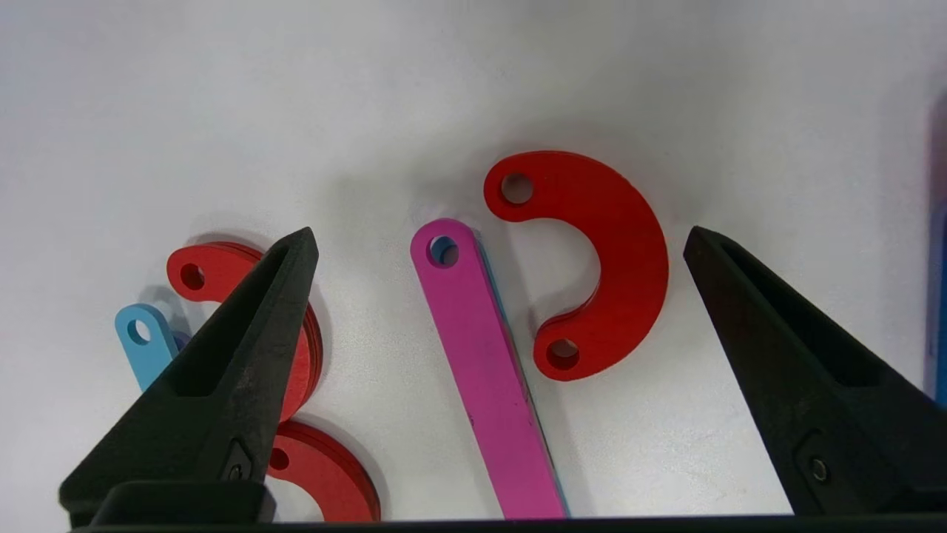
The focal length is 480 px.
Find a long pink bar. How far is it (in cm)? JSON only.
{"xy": [459, 289], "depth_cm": 14.0}
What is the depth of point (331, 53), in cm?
14.3
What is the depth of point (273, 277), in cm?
10.0
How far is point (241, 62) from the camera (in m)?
0.150
